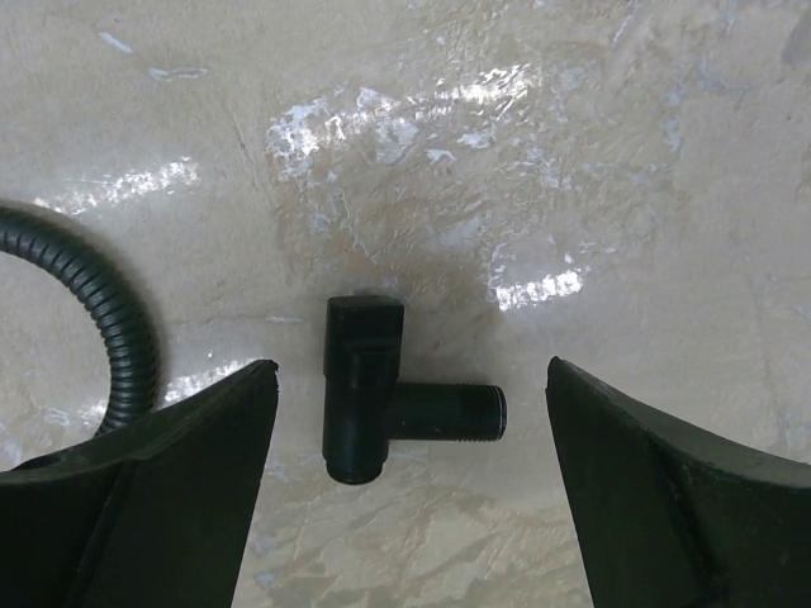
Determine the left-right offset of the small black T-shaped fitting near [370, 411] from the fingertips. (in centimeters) 1.3 to the left
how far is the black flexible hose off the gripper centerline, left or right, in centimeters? 11.8 to the left
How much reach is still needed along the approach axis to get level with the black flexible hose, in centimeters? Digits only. 3.3
